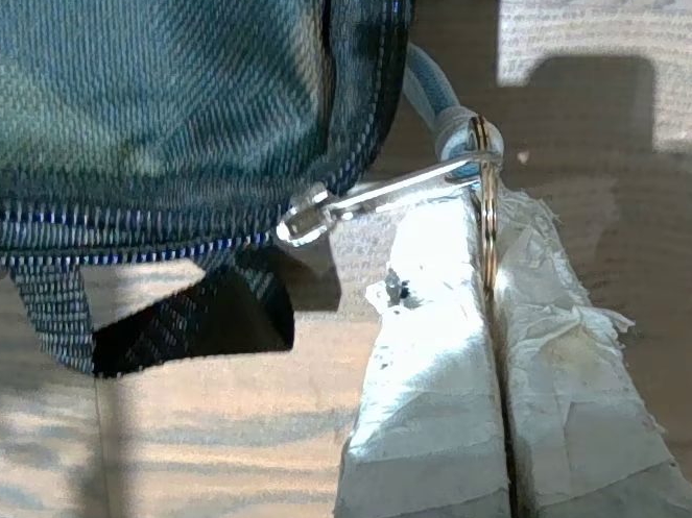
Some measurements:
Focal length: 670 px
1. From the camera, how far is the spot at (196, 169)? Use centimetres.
about 11.1 centimetres
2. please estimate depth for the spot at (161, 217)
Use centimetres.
about 11.4 centimetres
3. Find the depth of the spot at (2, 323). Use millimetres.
about 309 millimetres
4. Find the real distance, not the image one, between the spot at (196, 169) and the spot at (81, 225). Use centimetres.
about 2.2 centimetres
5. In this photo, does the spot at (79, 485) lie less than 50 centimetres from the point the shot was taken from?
yes
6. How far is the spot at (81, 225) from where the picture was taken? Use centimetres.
about 11.5 centimetres
